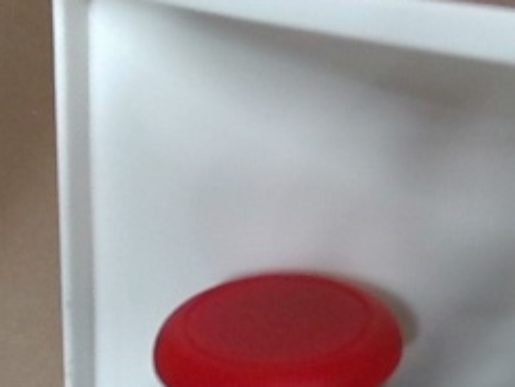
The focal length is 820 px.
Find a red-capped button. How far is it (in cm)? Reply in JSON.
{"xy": [272, 354], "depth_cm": 12.4}
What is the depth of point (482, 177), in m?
0.140
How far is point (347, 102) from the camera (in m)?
0.136
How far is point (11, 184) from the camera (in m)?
0.303
